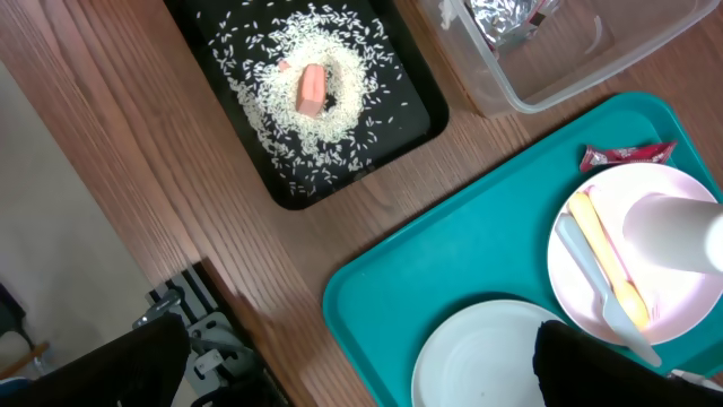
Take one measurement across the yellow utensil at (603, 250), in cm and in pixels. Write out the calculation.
True size ~ 15.5 cm
Edges: (575, 195), (643, 326)
Size in the image = sqrt((643 - 575)**2 + (326 - 195)**2) = 148 px
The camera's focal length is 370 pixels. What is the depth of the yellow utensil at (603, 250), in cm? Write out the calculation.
Depth = focal length * true size / size in the image = 370 * 15.5 / 148 = 38.8 cm
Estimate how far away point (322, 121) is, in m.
0.375
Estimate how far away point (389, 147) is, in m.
0.379
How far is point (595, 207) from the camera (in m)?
0.373
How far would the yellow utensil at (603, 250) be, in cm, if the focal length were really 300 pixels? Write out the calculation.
Depth = focal length * true size / size in the image = 300 * 15.5 / 148 = 31.4 cm
